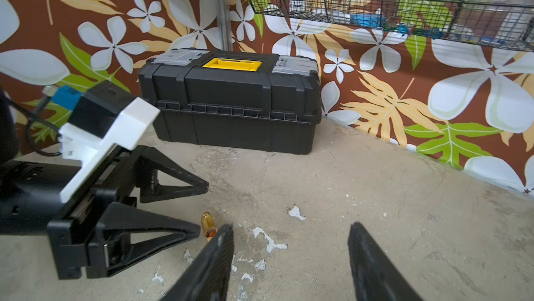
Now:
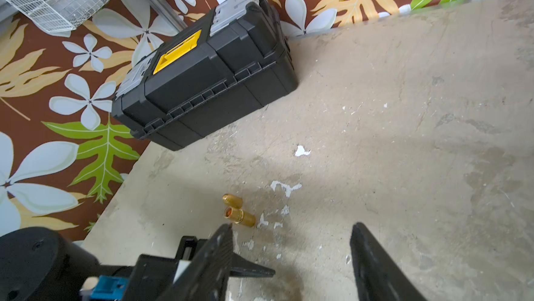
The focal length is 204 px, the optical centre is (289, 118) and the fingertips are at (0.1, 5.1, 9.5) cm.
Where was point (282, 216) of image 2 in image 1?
[255, 269]
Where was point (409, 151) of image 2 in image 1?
[399, 267]
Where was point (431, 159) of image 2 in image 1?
[418, 286]
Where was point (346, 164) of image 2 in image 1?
[338, 249]
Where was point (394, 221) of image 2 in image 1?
out of view
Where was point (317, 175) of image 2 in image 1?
[306, 245]
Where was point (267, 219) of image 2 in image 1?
[236, 264]
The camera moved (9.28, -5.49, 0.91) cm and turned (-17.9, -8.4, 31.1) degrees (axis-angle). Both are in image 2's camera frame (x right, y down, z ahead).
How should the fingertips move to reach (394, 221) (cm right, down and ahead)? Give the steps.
Match in image 1: out of view, so can't triangulate
Depth ≈ 25.7 cm
Right of the camera ≈ 13.2 cm
Down from the camera ≈ 12.1 cm
Offset = (right, down, depth) - fingertips = (13.2, 12.1, 25.7) - (0.1, 5.1, 9.5) = (13.1, 7.0, 16.2) cm
If I closed now, would that point be between the fingertips? no
